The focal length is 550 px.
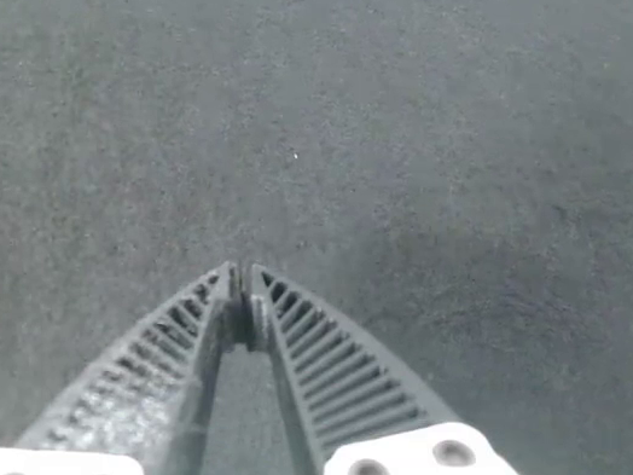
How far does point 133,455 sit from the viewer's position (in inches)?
3.16

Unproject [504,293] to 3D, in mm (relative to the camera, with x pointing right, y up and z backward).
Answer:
(62, -18, -188)

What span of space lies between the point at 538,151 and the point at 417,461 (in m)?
0.156

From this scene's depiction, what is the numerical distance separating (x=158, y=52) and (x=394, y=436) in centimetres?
19.2

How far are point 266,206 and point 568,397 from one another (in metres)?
0.115

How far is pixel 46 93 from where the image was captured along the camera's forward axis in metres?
0.218

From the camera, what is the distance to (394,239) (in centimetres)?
19.5

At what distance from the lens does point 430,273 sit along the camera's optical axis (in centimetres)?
19.0

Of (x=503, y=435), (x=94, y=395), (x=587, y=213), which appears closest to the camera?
(x=94, y=395)

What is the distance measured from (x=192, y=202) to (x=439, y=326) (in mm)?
97

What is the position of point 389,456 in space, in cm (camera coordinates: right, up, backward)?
(1.0, -3.1, -8.0)

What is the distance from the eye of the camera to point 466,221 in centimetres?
19.7

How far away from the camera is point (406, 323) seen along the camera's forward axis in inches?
7.28

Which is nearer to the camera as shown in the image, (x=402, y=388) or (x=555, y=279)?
(x=402, y=388)

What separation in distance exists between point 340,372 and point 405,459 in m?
0.022

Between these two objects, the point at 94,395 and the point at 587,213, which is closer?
the point at 94,395

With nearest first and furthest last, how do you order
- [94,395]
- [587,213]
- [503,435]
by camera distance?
[94,395] → [503,435] → [587,213]

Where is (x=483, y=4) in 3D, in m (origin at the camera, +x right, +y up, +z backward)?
(0.069, 0.097, -0.228)

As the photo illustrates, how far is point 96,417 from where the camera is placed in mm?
86

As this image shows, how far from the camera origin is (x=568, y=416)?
0.176m

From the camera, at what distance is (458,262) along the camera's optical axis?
19.2cm
